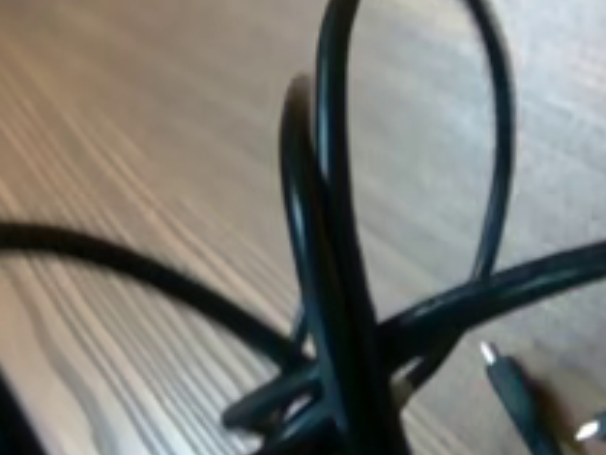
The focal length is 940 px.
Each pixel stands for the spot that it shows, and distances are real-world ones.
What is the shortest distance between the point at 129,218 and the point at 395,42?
0.170 metres

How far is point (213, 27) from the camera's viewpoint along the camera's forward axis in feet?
1.578

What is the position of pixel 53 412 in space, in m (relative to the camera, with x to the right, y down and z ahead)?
(-0.133, 0.099, 0.490)

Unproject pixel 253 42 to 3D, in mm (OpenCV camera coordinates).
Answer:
(-25, -90, 461)

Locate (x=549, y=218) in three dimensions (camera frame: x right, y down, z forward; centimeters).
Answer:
(8.9, -0.3, 35.0)

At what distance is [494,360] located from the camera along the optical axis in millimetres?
346

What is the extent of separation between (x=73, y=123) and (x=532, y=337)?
30.3cm

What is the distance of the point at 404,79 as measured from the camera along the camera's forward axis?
0.402m

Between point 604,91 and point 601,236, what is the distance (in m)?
0.053

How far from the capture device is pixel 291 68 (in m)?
0.441

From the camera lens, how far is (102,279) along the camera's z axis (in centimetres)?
48.8

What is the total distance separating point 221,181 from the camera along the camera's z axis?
1.485 ft

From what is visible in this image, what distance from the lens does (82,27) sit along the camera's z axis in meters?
0.548

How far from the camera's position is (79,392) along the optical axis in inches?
18.93

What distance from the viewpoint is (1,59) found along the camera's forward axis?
1.953 ft
